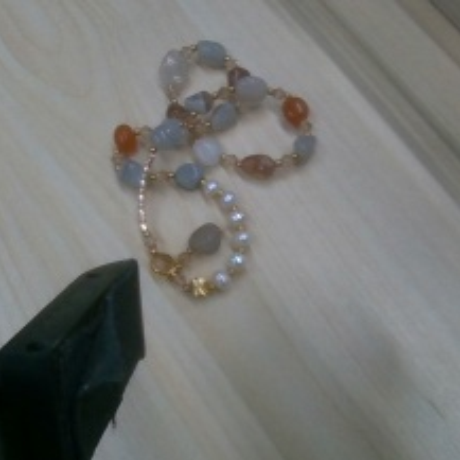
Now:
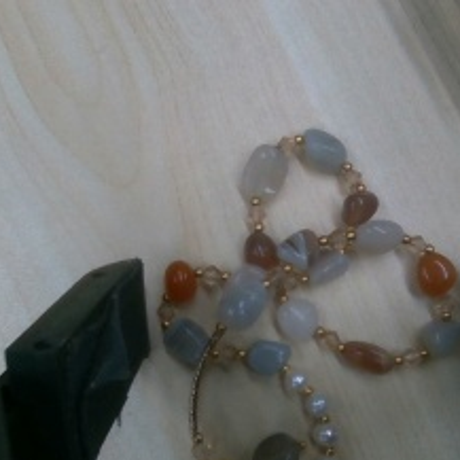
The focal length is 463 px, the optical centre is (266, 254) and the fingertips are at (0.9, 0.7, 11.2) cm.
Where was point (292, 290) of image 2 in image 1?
[201, 134]
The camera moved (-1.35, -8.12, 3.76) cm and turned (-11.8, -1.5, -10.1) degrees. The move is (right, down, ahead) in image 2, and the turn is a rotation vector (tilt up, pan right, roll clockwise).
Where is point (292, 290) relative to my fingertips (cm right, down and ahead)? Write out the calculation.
Match in image 1: (201, 134)
Lens distortion: small
Without the rotation = (201, 134) rotated by (11.8, 1.5, 10.1) degrees = (241, 16)
Disparity in y = 16 - 290 = -274 px
Pixels from centre = 16 - 254 = -238 px
Depth = (focal length * move down - pixels from centre * move ahead) / disparity = (463 * (-8.12) - (-238) * 3.76) / (-274) = (-3759.56 - (-894.88)) / (-274) = -2864.68 / (-274) = 10.5 cm
Right of the camera = (x - centre x) * depth / focal length = (292 - 266) * 10.5 / 463 = 0.6 cm
Down from the camera = (y - centre y) * depth / focal length = (290 - 254) * 10.5 / 463 = 0.8 cm
From the fingertips = (right, down, depth) - fingertips = (0.6, 0.8, 10.5) - (0.9, 0.7, 11.2) = (-0.3, 0.1, -0.7) cm
Between the fingers? yes
